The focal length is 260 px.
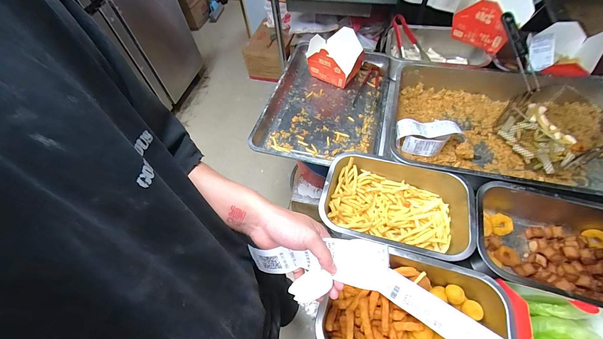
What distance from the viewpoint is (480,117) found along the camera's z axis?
2.568ft

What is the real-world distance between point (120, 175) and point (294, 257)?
248mm

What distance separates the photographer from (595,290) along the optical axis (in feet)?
1.65

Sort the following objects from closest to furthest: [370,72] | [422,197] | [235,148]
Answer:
[422,197] → [370,72] → [235,148]

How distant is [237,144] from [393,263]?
177.9 centimetres

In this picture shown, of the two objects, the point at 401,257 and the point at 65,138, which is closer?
the point at 65,138

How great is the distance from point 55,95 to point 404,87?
34.26 inches

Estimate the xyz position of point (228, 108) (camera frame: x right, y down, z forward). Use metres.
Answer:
(-0.618, -0.520, 2.227)

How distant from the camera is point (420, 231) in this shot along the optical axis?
60.7cm

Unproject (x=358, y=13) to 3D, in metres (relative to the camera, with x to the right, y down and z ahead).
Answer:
(0.320, -0.874, 1.468)

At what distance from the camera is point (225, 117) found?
2213 millimetres

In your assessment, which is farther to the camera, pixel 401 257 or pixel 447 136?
pixel 447 136

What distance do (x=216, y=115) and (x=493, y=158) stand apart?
201.2 cm

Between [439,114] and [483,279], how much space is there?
512 millimetres

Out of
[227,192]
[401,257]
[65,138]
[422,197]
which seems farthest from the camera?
[422,197]

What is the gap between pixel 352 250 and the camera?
1.127 ft

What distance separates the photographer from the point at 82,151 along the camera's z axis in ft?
0.62

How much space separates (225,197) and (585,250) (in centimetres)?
72.3

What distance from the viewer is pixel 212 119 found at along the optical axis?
2236 millimetres

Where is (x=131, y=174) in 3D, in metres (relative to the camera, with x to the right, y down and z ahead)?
(-0.144, 0.004, 0.222)

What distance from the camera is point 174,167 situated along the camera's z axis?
30.8cm

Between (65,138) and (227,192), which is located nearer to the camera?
(65,138)

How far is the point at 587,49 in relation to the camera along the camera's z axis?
78.3 centimetres
